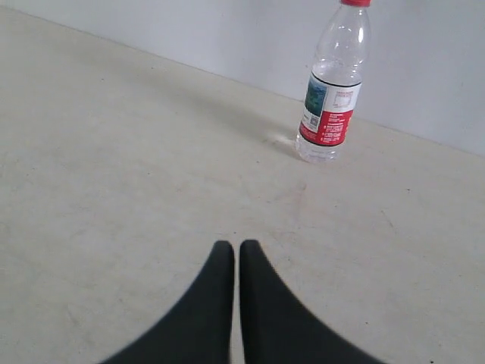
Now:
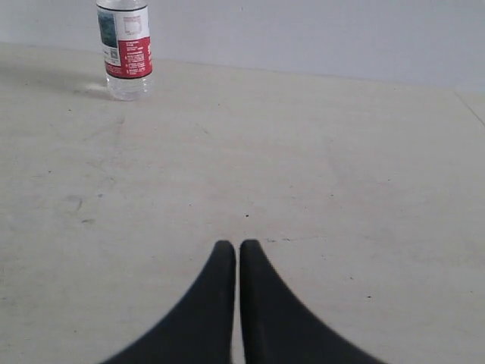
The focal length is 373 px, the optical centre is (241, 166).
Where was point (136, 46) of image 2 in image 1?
[339, 118]
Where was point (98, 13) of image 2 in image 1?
[312, 81]
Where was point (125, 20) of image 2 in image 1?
[337, 94]
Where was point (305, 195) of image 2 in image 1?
out of view
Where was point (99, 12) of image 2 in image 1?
[313, 82]
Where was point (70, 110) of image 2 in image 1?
[258, 162]
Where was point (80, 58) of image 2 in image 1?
[272, 100]
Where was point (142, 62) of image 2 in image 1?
[339, 132]
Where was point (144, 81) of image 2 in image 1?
[334, 149]
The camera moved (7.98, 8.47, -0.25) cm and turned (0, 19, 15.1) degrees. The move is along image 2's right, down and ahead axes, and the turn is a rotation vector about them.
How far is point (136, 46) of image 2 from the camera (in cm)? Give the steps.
In image 1: (339, 118)
Lens distortion: small
Corrected for the turn = (339, 118) rotated by (0, -19, -15.1) degrees = (199, 112)
Shift in y = 112 - 46 = 66 px
Pixels from centre = 112 - 166 = -54 px
Depth = (focal length * move down - pixels from centre * move ahead) / shift = (373 * 8.47 - (-54) * (-0.25)) / 66 = (3159.31 - 13.5) / 66 = 3145.81 / 66 = 47.7 cm
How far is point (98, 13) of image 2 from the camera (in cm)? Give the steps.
In image 1: (312, 81)
Lens distortion: small
Corrected for the turn = (312, 81) rotated by (0, -19, -15.1) degrees = (164, 82)
Shift in y = 82 - 13 = 69 px
Pixels from centre = 82 - 166 = -84 px
Depth = (focal length * move down - pixels from centre * move ahead) / shift = (373 * 8.47 - (-84) * (-0.25)) / 69 = (3159.31 - 21) / 69 = 3138.31 / 69 = 45.5 cm
